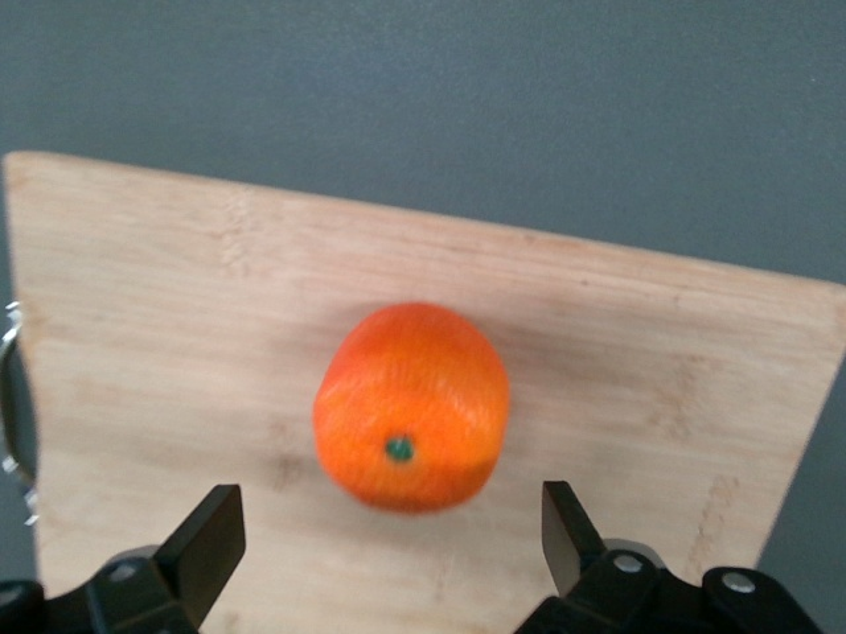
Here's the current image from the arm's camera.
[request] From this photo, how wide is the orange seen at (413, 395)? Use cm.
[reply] 6.2 cm
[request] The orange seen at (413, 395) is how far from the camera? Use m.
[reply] 0.154 m
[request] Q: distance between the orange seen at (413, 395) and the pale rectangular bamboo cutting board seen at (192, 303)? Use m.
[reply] 0.108 m
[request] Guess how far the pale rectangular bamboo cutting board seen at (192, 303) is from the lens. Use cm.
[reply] 20.6 cm
